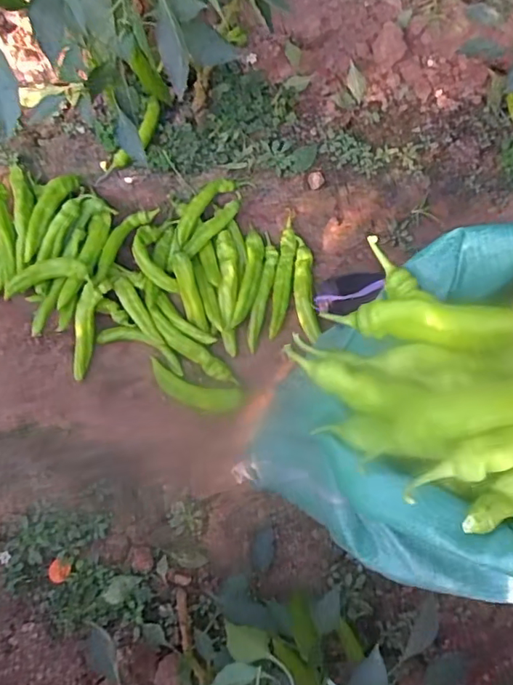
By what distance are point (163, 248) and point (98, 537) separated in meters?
0.566

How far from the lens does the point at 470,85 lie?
44.26 inches

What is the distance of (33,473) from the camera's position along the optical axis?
98.4 cm

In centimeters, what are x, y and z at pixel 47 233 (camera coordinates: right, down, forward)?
(-39.7, -20.8, 101.5)

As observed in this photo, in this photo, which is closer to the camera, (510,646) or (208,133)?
(510,646)

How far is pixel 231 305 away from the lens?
3.428 feet

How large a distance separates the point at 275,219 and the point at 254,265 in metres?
0.121

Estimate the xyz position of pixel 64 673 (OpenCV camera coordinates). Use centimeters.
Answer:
(-30.4, 52.2, 84.4)

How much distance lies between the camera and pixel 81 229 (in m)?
1.040

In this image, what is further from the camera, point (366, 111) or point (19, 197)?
point (366, 111)

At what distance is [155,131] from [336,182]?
397 mm

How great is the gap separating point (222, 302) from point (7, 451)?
1.614ft

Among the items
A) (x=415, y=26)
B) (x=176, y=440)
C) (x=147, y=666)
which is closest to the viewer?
(x=147, y=666)

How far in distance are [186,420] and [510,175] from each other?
0.849 meters

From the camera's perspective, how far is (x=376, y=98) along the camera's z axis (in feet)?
3.724

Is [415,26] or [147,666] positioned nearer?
[147,666]

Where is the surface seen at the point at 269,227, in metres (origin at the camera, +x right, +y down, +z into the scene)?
(0.027, -0.242, 1.123)

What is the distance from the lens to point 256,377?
1050 millimetres

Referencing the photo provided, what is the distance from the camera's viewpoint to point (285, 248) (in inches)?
43.32

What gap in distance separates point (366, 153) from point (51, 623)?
1073 mm

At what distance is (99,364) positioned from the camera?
1.047 metres

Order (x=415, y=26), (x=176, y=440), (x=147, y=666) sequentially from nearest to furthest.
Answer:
(x=147, y=666)
(x=176, y=440)
(x=415, y=26)

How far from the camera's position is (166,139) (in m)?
1.129
